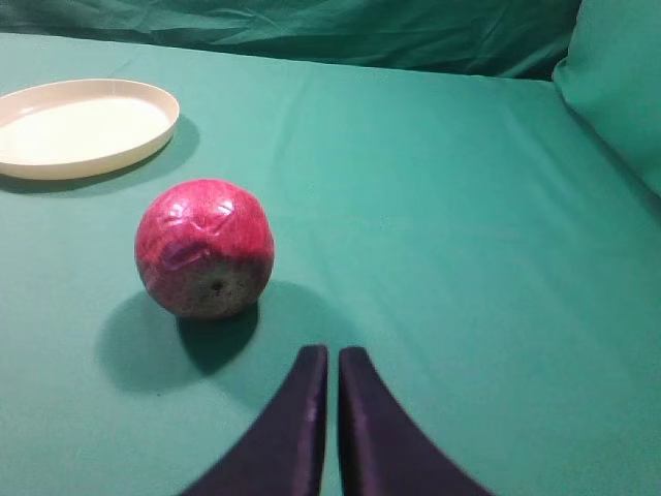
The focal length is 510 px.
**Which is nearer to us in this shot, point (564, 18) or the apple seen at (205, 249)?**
The closer one is the apple seen at (205, 249).

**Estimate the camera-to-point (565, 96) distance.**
About 0.615 m from the camera.

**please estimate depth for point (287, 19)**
It's roughly 0.696 m from the lens.

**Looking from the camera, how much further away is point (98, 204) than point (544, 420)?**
Point (98, 204) is farther by 0.132 m.

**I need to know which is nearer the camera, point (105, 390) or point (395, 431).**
Should be point (395, 431).

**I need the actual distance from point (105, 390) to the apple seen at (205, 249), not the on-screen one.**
Roughly 0.090 m in a straight line.

